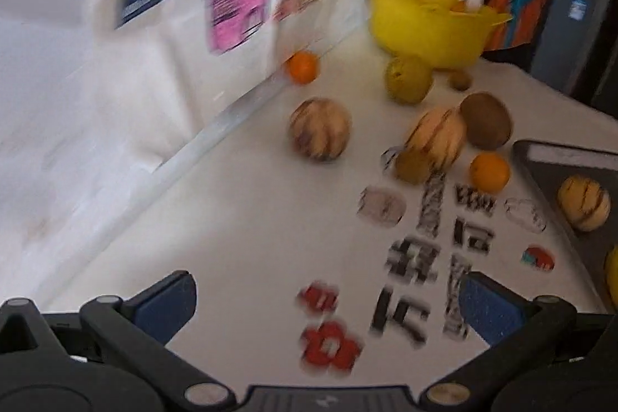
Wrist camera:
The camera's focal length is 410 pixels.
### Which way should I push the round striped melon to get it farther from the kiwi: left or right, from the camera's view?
left

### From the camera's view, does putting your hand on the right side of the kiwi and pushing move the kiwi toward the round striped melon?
yes

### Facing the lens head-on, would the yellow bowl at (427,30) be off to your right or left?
left

